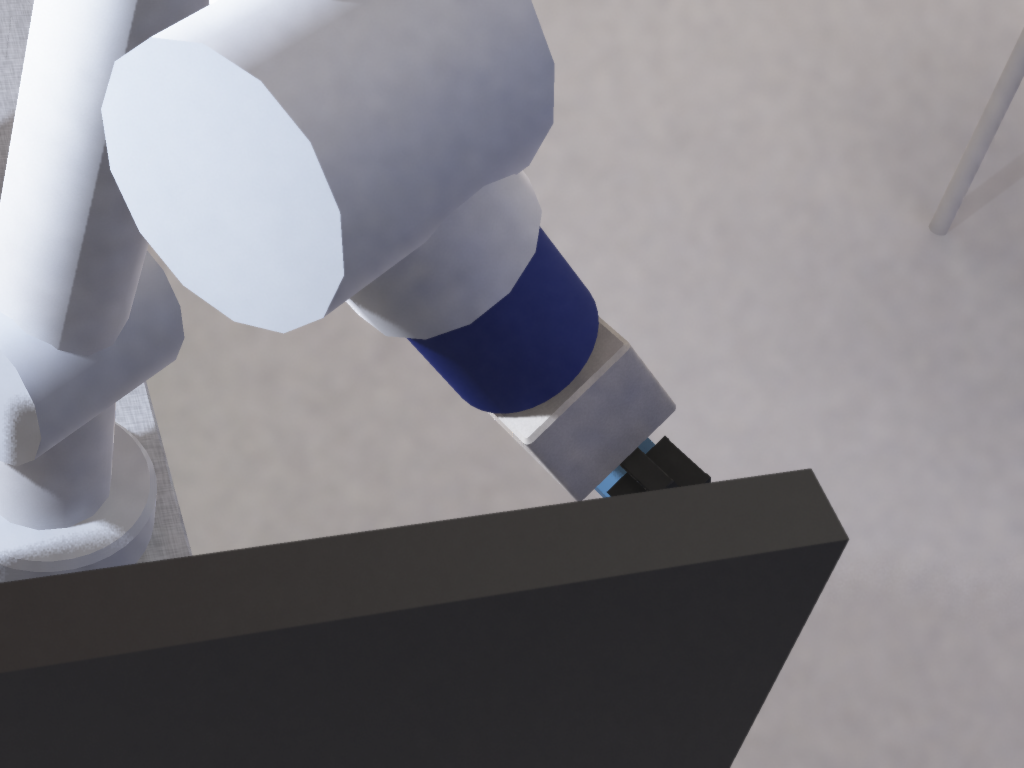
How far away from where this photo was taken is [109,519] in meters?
1.031

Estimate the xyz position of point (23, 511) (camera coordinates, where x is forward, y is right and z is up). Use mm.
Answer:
(1008, -262, -68)

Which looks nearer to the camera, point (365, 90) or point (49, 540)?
point (365, 90)

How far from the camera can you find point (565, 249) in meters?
2.513

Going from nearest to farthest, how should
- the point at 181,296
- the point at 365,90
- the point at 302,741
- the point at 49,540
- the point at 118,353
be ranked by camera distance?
the point at 302,741 < the point at 365,90 < the point at 118,353 < the point at 49,540 < the point at 181,296

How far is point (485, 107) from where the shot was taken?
0.542 meters

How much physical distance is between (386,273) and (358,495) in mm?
1606

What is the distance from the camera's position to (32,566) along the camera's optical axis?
3.290 feet

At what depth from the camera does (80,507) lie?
101.7 centimetres

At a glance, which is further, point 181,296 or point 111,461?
point 181,296

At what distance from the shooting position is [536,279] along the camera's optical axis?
607 millimetres

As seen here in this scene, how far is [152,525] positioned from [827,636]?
124.5 cm

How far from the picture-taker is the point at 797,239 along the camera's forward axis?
2620 millimetres

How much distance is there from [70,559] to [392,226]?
0.542 meters

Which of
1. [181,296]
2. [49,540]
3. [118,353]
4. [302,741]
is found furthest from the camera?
[181,296]

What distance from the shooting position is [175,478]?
2.124 meters

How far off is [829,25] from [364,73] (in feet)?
8.489

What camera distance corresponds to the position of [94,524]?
102.7 cm

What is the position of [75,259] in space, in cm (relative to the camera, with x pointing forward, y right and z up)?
(85.8, -19.9, 5.7)

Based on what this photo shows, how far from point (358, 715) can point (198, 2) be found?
435 millimetres

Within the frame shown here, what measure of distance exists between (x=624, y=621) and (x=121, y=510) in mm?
681

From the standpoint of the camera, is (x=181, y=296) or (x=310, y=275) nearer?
(x=310, y=275)

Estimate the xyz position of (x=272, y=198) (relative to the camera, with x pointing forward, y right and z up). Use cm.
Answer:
(51.6, -6.6, 5.1)
